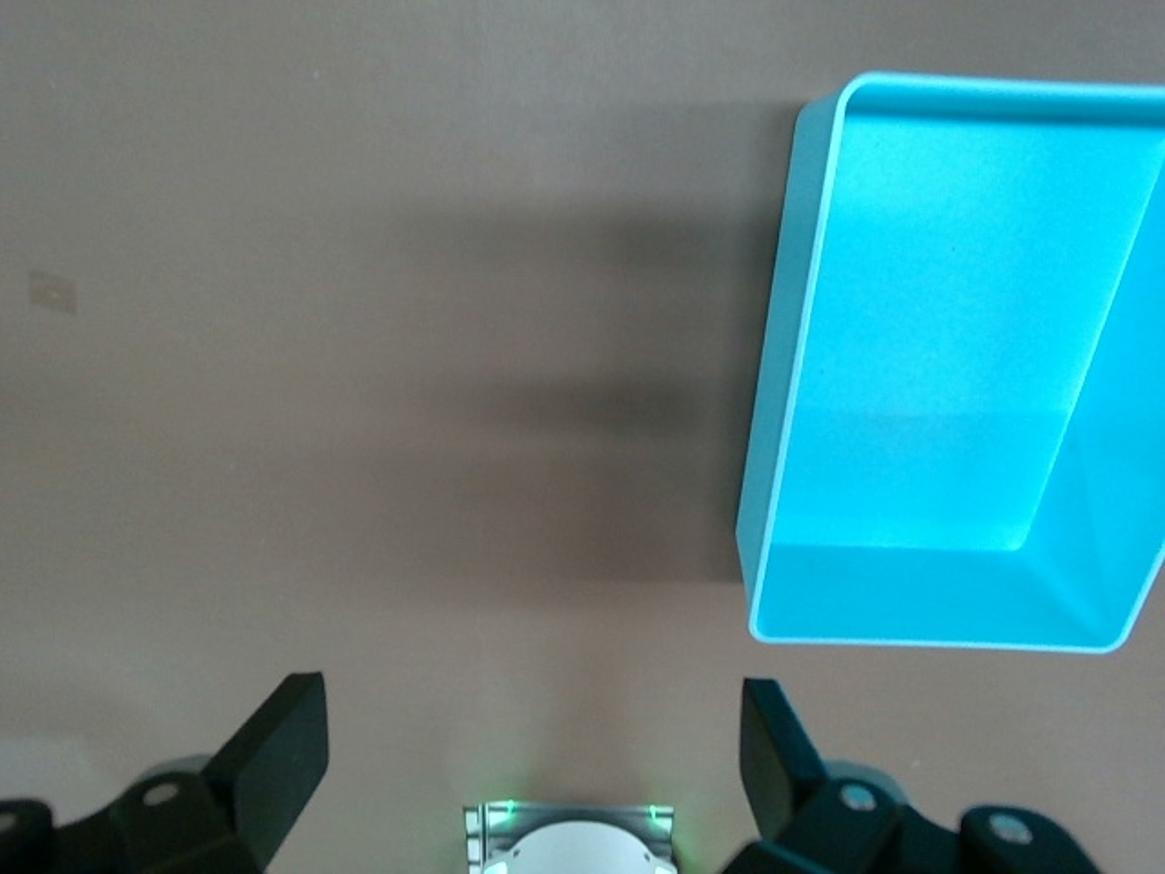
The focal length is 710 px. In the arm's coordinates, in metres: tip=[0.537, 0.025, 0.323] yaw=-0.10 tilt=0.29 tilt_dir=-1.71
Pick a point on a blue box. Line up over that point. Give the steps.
Blue box: pixel (956, 465)
Where the gripper would land: (570, 335)
Gap right in the picture ≈ 0.276 m
Gap up in the picture ≈ -0.097 m
Picture right, in the arm's axes = (cos(yaw), sin(yaw)) = (cos(-0.10), sin(-0.10)) = (0.995, -0.100)
Picture up, in the arm's axes = (-sin(yaw), cos(yaw)) = (0.100, 0.995)
Move = gap right * picture right + gap up * picture up = 0.276 * (0.995, -0.100) + (-0.097) * (0.100, 0.995) = (0.265, -0.124) m
New position = tip + move = (0.537, 0.025) + (0.265, -0.124) = (0.802, -0.099) m
Distance to move = sqrt(0.265^2 + (-0.124)^2) = 0.293 m
Lined up to begin with (within 0.02 m)? 0.293 >= 0.02, so no
